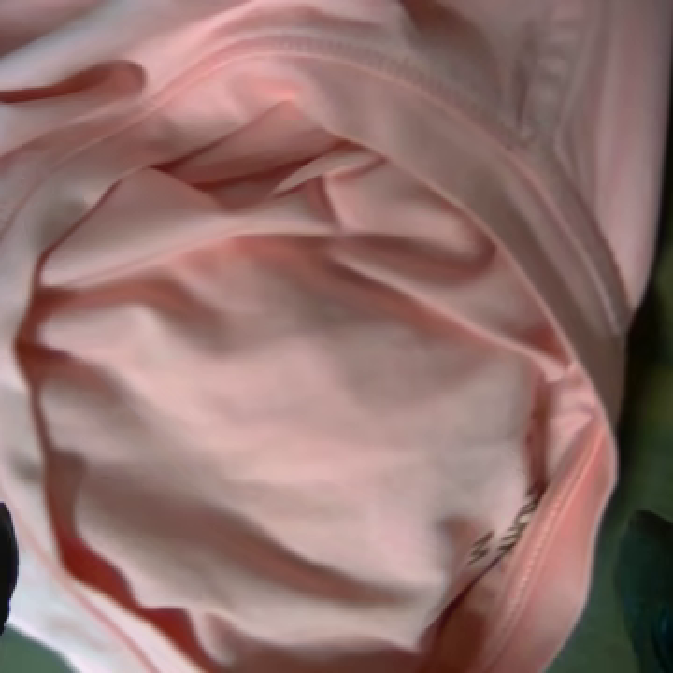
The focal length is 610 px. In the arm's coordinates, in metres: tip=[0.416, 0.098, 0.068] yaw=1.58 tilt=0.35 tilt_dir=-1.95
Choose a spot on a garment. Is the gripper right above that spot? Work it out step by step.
Garment: at (219, 245)
Going straight down, the gripper lands at: (383, 432)
Gap right in the picture ≈ -0.041 m
Gap up in the picture ≈ 0.039 m
Picture right, in the arm's axes = (cos(yaw), sin(yaw)) = (cos(1.58), sin(1.58)) = (-0.009, 1.000)
Picture up, in the arm's axes = (-sin(yaw), cos(yaw)) = (-1.000, -0.009)
Move = gap right * picture right + gap up * picture up = -0.041 * (-0.009, 1.000) + 0.039 * (-1.000, -0.009) = (-0.039, -0.041) m
New position = tip + move = (0.416, 0.098) + (-0.039, -0.041) = (0.377, 0.057) m
Length of the move = sqrt((-0.039)^2 + (-0.041)^2) = 0.057 m
Lined up (within 0.02 m)? 0.057 >= 0.02, so no
